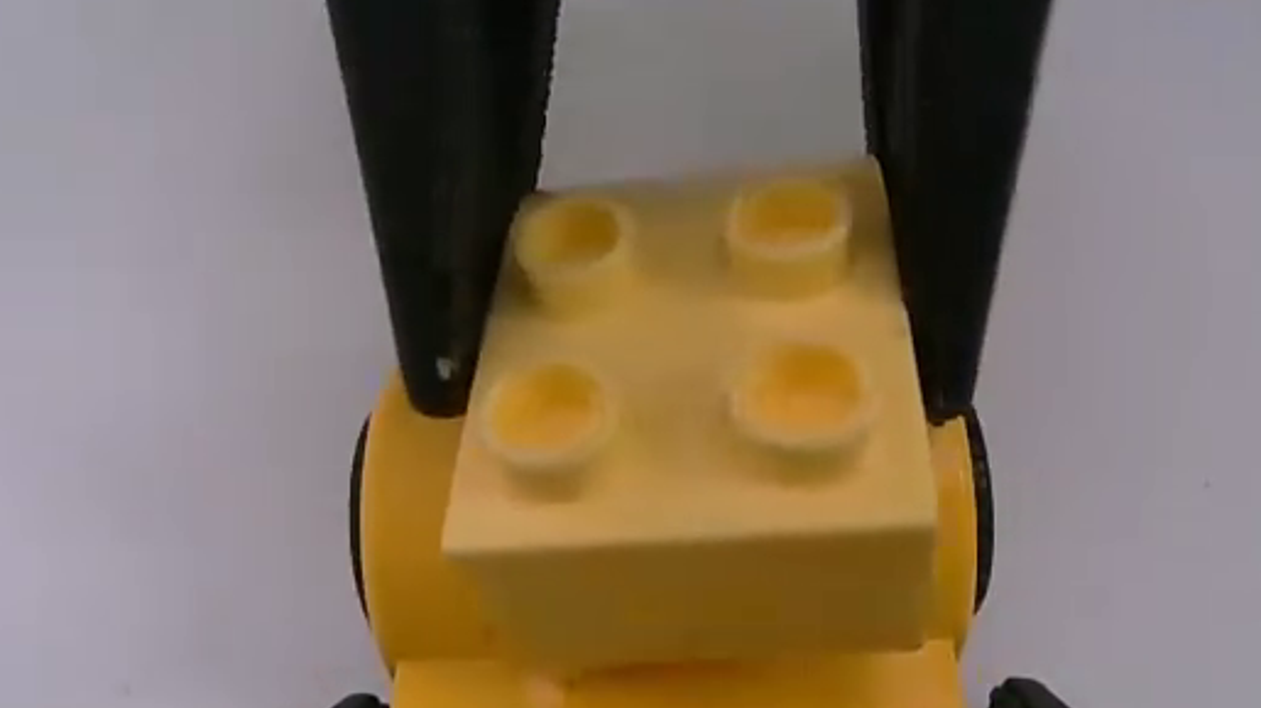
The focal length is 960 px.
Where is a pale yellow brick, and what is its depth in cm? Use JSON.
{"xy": [701, 402], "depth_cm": 6.7}
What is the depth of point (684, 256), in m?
0.075
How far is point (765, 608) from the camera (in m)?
0.067
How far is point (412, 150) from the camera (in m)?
0.065
